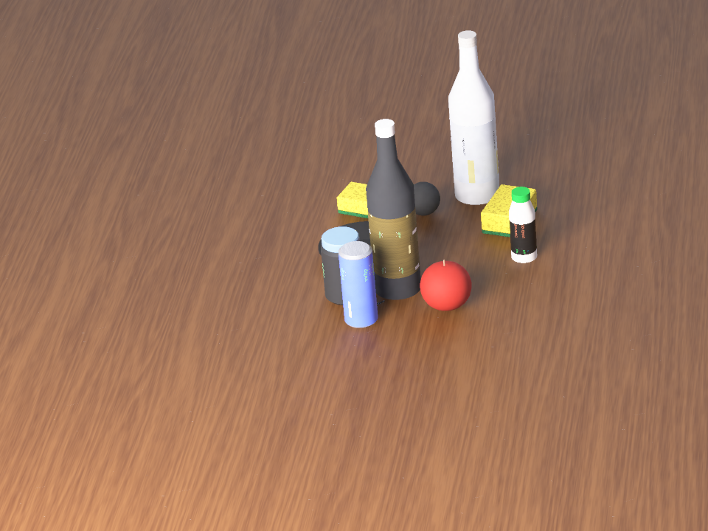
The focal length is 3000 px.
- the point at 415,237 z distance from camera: 4.77 m.
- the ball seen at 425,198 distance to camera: 4.99 m.
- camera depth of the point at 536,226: 4.97 m.
